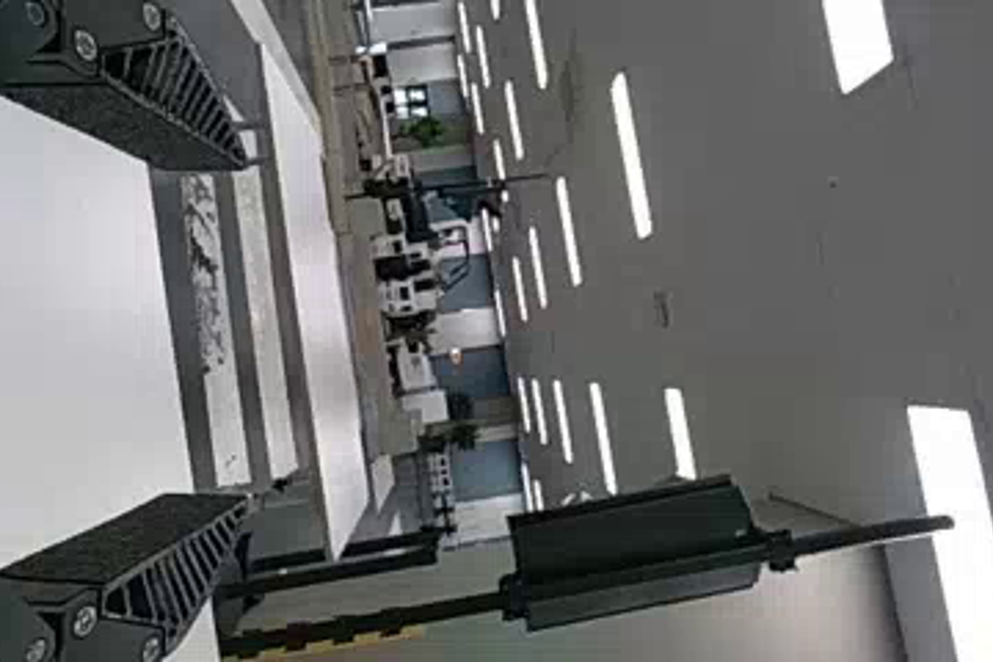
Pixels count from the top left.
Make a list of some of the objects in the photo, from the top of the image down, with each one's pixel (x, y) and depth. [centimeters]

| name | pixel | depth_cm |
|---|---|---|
| fluorescent ceiling light | [859, 34] | 213.5 |
| fluorescent ceiling light | [622, 97] | 454.8 |
| fluorescent ceiling light | [564, 199] | 693.0 |
| fluorescent ceiling light | [597, 395] | 676.3 |
| fluorescent ceiling light | [677, 415] | 439.0 |

